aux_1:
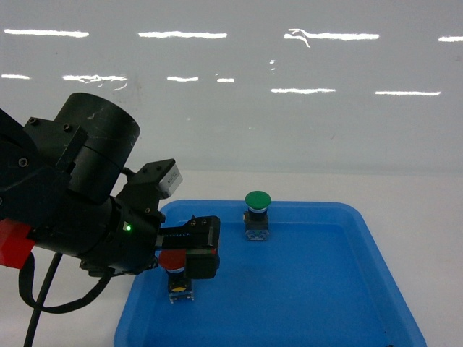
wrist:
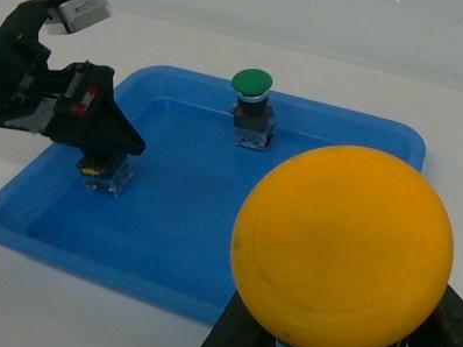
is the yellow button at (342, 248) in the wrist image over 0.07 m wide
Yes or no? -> no
